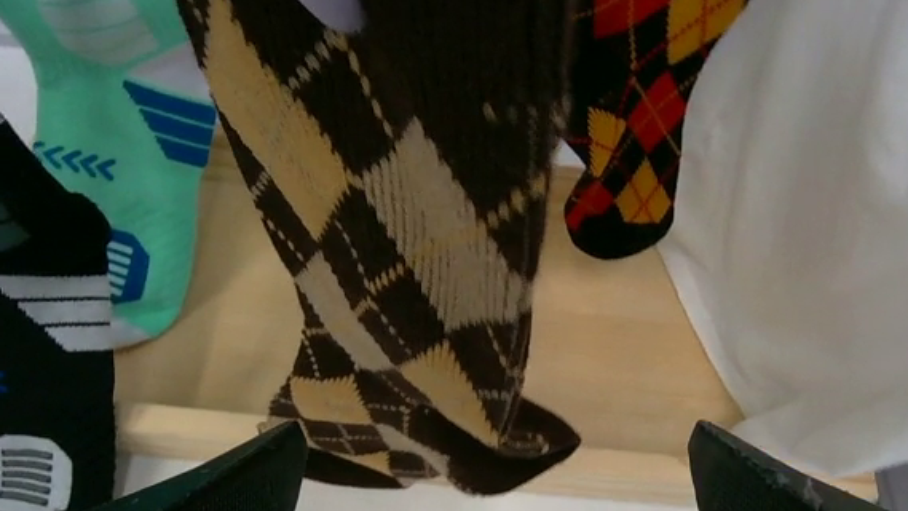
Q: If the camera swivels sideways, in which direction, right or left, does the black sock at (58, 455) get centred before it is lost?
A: Left.
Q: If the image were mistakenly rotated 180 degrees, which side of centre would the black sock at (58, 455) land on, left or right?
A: Right.
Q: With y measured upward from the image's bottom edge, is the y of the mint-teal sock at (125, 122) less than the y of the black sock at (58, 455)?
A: No.
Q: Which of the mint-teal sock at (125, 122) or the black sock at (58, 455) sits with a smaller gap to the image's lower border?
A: The black sock.
